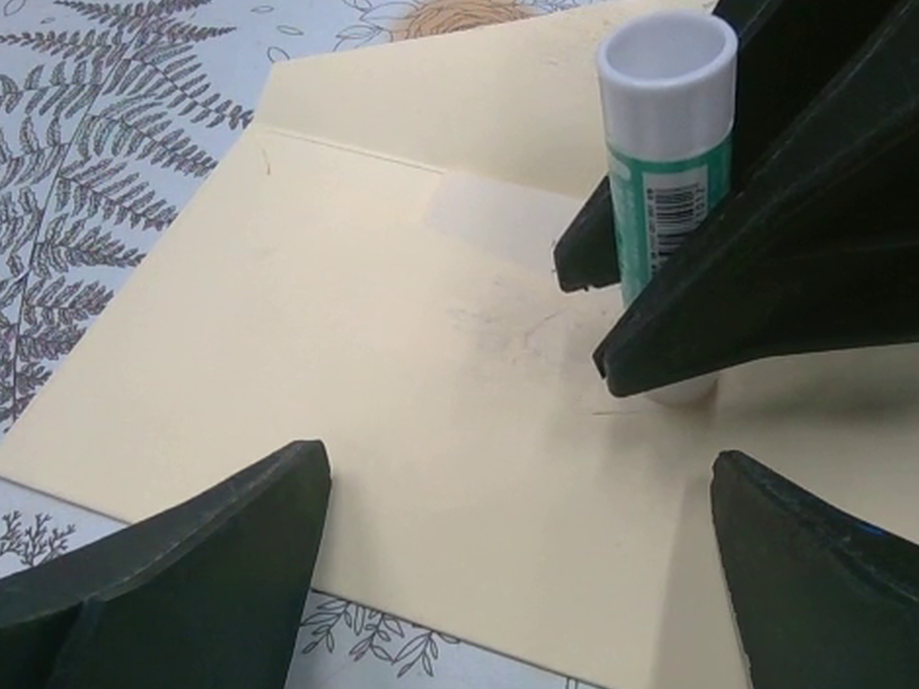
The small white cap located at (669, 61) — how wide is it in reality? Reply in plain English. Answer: I'd say 1.8 cm.
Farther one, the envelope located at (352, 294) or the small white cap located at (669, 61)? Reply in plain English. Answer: The farther one is the envelope.
